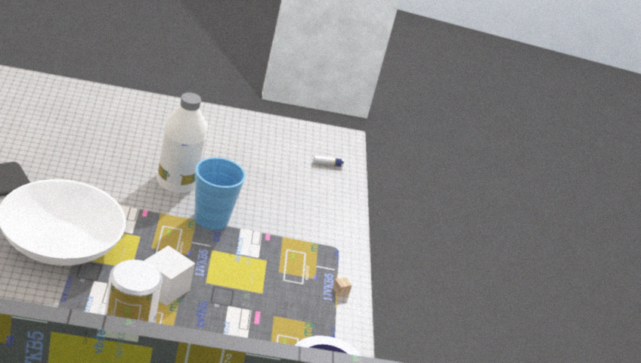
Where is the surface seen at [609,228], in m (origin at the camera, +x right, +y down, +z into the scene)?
(0.861, 0.138, 3.508)

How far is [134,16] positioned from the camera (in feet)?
12.923

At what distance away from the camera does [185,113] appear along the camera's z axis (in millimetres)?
1769

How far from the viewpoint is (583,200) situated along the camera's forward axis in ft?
11.817

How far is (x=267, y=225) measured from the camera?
1813 mm

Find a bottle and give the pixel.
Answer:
(182, 145)

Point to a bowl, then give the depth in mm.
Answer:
[61,221], 1711 mm

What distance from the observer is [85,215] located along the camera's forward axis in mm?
1723

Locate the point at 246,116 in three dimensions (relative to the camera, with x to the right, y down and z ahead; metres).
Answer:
(-0.130, -0.114, 2.051)

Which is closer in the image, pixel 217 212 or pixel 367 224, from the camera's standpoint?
pixel 217 212

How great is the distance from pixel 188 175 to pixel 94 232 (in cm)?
18.8

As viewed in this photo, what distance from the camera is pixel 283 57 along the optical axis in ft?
11.783

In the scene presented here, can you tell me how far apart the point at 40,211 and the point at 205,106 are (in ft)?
1.426

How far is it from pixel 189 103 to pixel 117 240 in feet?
0.807

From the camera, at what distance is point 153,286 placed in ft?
4.806

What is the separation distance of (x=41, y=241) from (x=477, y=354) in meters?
1.525

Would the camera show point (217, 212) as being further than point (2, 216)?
Yes

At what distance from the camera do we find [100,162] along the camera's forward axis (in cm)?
185.5
